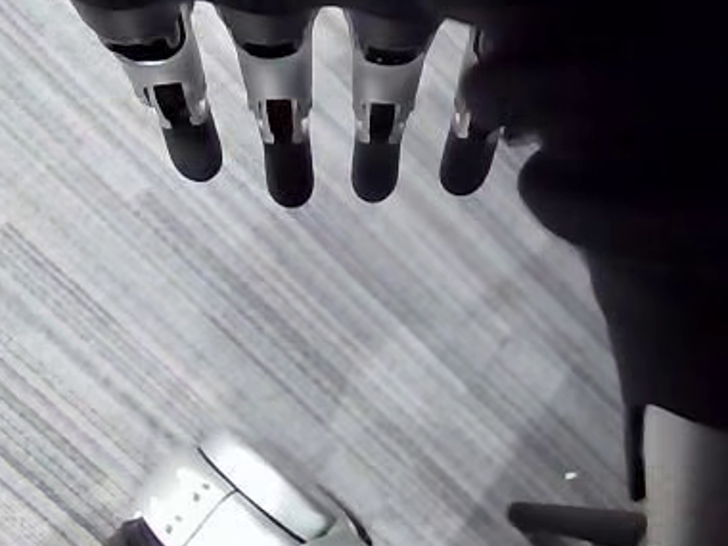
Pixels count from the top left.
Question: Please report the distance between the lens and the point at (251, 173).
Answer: 626 millimeters

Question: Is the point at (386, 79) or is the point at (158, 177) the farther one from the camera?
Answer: the point at (158, 177)

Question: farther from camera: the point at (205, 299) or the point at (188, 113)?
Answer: the point at (205, 299)

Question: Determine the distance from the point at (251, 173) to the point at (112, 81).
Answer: 161 millimeters

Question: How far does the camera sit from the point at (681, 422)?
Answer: 64 millimeters

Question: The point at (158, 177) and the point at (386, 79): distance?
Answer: 502 millimeters

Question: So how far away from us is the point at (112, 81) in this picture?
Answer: 604 millimeters

